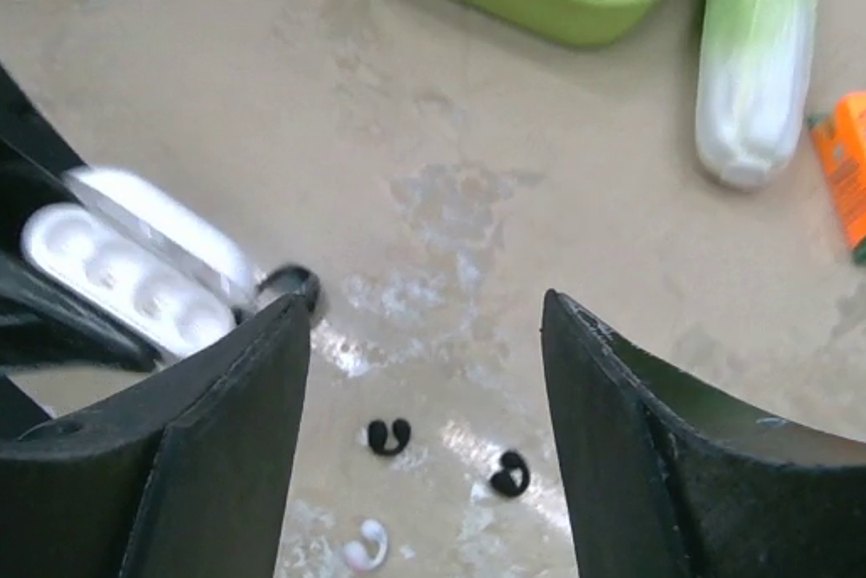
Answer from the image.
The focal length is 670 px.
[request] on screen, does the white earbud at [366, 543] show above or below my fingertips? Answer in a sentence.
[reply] In the camera image, the white earbud at [366, 543] is below the fingertips.
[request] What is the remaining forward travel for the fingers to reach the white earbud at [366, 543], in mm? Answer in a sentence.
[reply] Depth-wise, along the approach, the white earbud at [366, 543] lies in front of the fingers by 23 millimetres.
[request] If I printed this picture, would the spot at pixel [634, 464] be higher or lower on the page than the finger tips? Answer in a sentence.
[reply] The spot at pixel [634, 464] is lower in the picture.
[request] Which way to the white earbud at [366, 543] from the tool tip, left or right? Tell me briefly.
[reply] The white earbud at [366, 543] lies to the gripper's left.
